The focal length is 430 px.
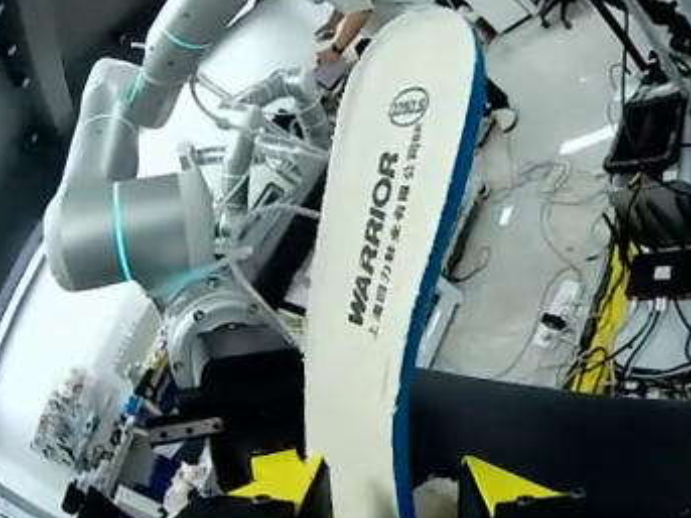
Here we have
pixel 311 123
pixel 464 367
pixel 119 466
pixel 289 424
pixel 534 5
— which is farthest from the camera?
pixel 119 466

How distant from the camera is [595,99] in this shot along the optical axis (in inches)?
67.51

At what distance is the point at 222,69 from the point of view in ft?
15.632

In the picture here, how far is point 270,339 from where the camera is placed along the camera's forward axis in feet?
1.033

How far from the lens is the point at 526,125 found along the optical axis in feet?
6.954

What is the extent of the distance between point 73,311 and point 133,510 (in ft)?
7.308

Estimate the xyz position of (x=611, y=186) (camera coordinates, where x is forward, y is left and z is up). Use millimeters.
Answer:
(846, -609, 188)

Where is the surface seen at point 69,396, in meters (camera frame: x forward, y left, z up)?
(3.816, 3.107, -1.376)

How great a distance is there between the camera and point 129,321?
13.683 ft

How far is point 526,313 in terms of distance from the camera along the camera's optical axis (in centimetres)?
133.2

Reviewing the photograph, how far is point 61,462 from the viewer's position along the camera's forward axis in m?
3.650

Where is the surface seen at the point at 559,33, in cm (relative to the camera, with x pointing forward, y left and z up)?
(252.7, -148.1, 171.8)

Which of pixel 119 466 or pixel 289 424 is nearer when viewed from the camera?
pixel 289 424

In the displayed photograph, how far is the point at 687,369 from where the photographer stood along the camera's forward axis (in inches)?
25.55

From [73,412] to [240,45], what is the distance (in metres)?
4.745

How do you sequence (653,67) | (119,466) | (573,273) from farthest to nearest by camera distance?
(119,466) → (573,273) → (653,67)

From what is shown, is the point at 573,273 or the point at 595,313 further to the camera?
the point at 573,273

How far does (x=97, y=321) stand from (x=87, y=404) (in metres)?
0.921

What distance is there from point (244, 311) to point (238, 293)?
31 mm

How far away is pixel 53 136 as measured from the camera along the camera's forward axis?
143.17 inches

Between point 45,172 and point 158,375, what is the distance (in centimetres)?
254.1

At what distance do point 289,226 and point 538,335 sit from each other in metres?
0.855
